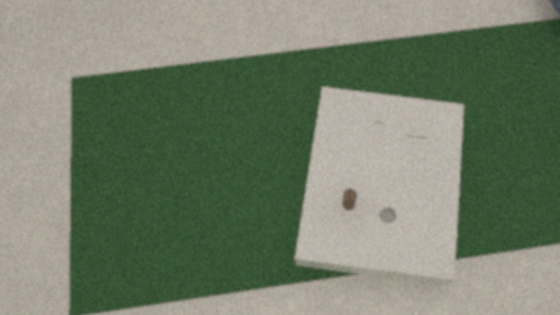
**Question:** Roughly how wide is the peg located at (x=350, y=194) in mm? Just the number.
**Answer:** 12

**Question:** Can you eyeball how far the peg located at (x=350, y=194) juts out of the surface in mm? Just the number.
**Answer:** 25

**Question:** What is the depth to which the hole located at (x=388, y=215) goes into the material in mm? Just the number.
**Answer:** 11

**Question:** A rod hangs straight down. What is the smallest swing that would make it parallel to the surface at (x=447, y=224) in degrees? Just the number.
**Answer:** 90

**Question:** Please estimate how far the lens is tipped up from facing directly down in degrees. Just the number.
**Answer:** 24

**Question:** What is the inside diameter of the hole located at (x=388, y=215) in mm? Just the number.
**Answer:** 16

